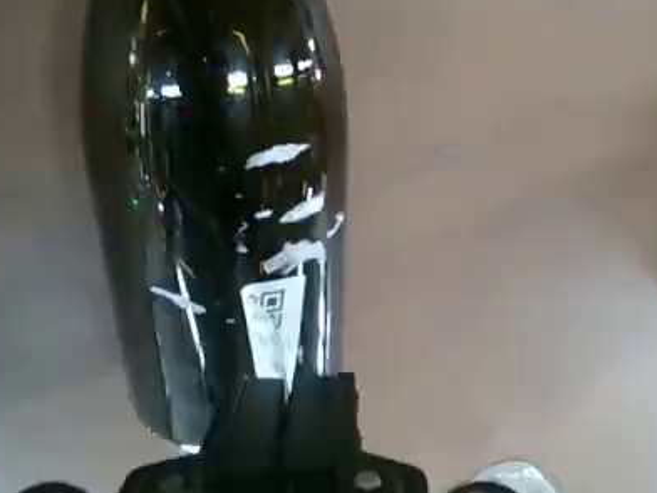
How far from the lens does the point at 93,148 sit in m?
0.191

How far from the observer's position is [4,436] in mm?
293

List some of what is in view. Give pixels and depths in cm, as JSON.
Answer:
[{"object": "label", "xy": [272, 326], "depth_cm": 20.7}]

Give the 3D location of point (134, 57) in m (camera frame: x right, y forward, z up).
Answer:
(-0.052, 0.171, 0.051)

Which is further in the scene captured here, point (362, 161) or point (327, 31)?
point (362, 161)

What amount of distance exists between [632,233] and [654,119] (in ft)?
0.256

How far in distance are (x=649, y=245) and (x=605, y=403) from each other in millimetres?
146

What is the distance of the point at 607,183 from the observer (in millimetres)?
369

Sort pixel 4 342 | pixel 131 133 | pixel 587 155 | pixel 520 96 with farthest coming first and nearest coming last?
1. pixel 587 155
2. pixel 520 96
3. pixel 4 342
4. pixel 131 133

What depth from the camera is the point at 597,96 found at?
1.082 feet

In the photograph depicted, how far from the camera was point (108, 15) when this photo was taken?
0.569 ft

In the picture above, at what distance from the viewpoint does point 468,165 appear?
31.8 centimetres

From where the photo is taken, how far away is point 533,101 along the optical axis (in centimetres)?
31.4

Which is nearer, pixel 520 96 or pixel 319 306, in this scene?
pixel 319 306

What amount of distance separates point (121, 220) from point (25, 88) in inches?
2.61

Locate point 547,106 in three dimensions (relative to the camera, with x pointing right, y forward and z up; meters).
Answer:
(0.109, 0.319, 0.070)

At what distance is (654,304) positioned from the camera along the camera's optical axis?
0.456 metres

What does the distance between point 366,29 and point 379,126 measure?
45mm
